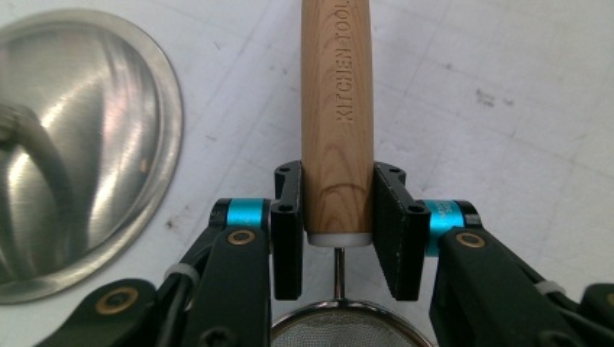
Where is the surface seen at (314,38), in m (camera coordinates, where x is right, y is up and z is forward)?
(0.002, 0.039, 0.091)

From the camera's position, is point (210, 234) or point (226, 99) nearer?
point (210, 234)

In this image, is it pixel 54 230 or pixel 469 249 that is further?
pixel 54 230

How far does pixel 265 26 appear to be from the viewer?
156mm

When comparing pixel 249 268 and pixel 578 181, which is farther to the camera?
pixel 578 181

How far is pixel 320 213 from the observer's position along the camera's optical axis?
0.09 meters

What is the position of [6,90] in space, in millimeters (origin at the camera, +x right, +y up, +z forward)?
(-150, 42, 156)

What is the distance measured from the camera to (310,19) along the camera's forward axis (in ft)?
0.30

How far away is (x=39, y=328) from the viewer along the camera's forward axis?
0.435 feet

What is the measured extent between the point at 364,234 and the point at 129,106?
128mm

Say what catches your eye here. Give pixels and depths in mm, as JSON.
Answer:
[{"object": "wooden handle", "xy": [336, 109], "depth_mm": 84}]

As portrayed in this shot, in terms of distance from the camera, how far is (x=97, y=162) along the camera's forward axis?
0.14 meters

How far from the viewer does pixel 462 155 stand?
13.2 cm

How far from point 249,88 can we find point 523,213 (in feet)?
0.42

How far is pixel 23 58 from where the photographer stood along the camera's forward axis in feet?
0.52

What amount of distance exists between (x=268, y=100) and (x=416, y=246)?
0.10 meters

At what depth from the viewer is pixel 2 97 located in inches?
6.11

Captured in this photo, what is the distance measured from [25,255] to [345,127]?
0.488 ft
